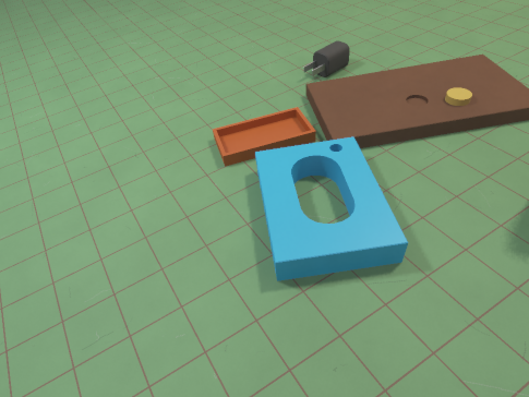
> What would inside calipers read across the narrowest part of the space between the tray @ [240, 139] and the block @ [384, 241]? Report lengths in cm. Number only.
1.7
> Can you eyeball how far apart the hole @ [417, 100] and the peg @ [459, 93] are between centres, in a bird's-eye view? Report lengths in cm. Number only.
3.3
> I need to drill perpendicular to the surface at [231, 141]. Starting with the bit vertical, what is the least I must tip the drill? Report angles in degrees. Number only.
0
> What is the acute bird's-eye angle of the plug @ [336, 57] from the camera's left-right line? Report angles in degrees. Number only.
41
